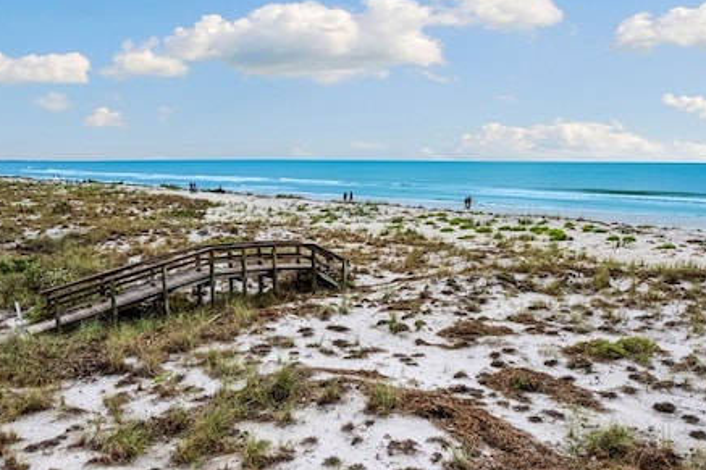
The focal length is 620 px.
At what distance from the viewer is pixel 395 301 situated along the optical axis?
15933mm

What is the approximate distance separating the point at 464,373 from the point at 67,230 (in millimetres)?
24116

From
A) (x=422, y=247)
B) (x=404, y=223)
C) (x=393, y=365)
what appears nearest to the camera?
(x=393, y=365)

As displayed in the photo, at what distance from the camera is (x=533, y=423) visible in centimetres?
862

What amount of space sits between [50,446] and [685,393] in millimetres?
9405

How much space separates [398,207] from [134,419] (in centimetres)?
4202

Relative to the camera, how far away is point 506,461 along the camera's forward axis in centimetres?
754

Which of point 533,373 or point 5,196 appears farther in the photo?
point 5,196

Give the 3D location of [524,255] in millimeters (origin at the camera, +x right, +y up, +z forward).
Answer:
(6353, -788, 22661)

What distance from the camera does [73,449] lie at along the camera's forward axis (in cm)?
832

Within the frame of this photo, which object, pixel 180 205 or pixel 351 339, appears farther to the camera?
pixel 180 205

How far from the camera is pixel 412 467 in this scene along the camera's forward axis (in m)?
7.49

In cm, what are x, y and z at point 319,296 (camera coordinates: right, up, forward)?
(-89, -167, 1689)

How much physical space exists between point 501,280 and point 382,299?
4135 mm

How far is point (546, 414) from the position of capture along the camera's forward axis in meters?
8.91

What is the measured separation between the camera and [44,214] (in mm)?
35310

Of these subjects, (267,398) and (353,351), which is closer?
(267,398)

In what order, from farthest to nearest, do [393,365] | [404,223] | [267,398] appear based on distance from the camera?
[404,223], [393,365], [267,398]

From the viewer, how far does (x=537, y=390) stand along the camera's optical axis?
32.3 feet

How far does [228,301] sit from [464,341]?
6.49 metres

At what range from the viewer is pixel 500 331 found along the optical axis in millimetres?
13059

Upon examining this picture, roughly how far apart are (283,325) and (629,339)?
23.9 feet

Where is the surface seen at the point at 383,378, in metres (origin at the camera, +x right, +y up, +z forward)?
(0.53, -2.44, 10.45)
